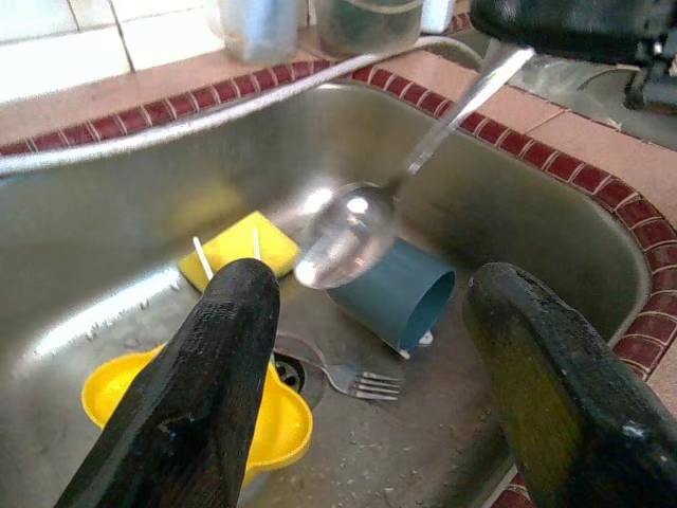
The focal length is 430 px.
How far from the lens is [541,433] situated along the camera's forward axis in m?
0.070

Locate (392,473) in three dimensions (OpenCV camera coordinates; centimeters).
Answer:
(3.7, 16.0, 30.5)

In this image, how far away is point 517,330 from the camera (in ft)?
0.261

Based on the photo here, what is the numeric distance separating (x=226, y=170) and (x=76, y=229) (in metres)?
0.124

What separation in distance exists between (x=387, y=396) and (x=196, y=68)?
0.323 meters

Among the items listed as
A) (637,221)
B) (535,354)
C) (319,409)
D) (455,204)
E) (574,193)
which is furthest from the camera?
(455,204)

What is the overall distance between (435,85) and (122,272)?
12.24 inches

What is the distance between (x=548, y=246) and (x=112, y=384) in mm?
324

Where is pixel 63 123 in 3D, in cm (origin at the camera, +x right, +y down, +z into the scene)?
(-19.8, -9.0, 30.4)

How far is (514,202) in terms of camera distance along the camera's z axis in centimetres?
33.2

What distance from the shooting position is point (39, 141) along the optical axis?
28.6 cm

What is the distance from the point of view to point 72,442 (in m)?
0.301

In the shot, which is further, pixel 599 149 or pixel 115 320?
pixel 115 320

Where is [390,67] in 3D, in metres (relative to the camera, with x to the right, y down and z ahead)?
(0.045, -0.168, 0.393)

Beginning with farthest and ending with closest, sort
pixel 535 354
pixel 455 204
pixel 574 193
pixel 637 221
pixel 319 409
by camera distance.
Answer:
pixel 455 204 > pixel 319 409 > pixel 574 193 > pixel 637 221 > pixel 535 354

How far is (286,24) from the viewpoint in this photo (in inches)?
14.55

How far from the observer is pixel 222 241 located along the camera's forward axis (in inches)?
15.73

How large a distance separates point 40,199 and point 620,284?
37.5cm

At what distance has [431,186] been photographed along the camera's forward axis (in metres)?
0.385

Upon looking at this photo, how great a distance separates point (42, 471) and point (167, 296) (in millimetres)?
148

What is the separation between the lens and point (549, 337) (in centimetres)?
7.2

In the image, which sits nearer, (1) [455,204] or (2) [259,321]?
(2) [259,321]
